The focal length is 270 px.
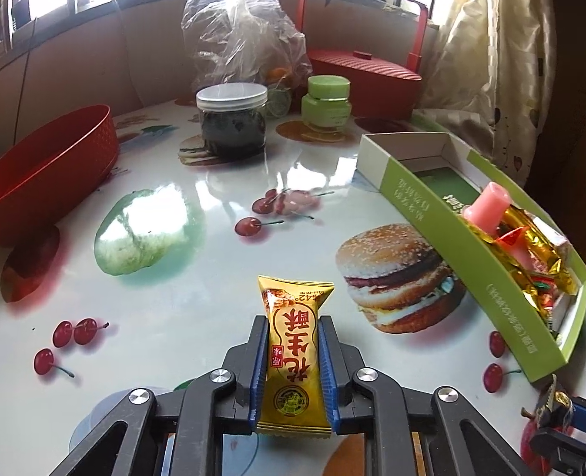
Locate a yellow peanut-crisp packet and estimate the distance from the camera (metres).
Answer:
[294, 358], 0.104 metres

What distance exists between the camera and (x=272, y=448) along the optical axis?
9.4 centimetres

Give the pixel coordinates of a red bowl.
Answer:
[44,177]

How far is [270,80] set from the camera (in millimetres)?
309

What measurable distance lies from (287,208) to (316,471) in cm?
17.3

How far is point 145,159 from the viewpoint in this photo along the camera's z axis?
24.6 cm

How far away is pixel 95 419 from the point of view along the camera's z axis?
3.40 inches

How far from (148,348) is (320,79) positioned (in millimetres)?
313

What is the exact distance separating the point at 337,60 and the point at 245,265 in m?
0.341

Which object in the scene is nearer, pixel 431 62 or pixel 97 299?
pixel 97 299

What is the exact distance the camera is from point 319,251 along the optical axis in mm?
176

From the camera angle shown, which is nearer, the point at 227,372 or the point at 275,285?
the point at 227,372

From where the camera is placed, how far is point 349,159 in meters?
0.262

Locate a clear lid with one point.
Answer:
(232, 95)

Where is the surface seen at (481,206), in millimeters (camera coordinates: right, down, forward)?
(167, -31, 194)

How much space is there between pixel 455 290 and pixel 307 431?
0.450ft

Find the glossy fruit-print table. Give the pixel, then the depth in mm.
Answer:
(187, 303), 142 mm

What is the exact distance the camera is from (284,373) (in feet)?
0.329

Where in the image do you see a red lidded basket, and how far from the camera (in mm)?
[363, 77], 318 mm

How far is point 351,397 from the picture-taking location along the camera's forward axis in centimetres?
7.1

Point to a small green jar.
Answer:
(326,101)

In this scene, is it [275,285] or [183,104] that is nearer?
[275,285]

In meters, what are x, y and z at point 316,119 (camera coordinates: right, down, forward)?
(0.027, -0.141, 0.295)
